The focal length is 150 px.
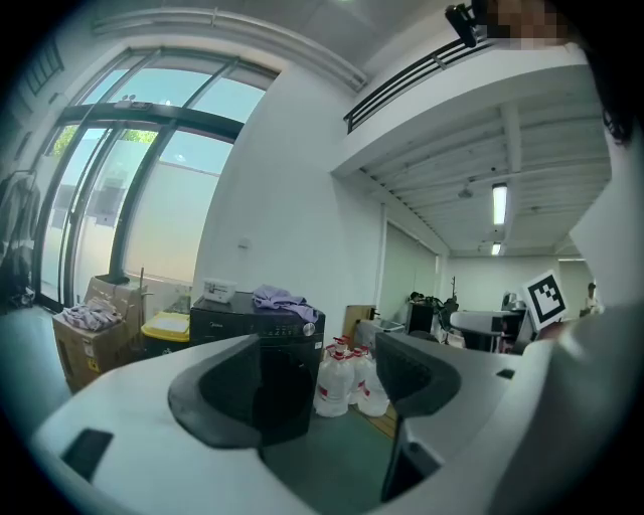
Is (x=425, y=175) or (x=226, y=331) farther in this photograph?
(x=425, y=175)

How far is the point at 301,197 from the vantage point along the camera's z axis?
1.618m

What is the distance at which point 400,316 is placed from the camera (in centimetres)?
296.7

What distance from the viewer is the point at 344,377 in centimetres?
88.5

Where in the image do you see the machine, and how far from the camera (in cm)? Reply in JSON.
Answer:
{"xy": [298, 352], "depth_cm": 63.4}

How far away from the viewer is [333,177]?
1.865m

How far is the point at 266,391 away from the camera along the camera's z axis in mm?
554

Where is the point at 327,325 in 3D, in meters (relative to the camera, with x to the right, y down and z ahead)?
(0.087, 0.805, 1.769)

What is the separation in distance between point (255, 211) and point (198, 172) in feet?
3.076

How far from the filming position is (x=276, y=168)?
57.50 inches

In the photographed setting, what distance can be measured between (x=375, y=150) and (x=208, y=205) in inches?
74.64

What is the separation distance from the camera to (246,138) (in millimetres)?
1274

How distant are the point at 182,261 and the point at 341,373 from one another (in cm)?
179.4

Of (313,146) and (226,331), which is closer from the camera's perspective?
(226,331)

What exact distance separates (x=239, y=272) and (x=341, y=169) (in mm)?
1690

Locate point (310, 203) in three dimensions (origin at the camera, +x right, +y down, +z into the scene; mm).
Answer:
(-115, -646, 1674)

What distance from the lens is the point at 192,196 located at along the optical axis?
1.297 meters

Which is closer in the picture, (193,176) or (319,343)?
(319,343)
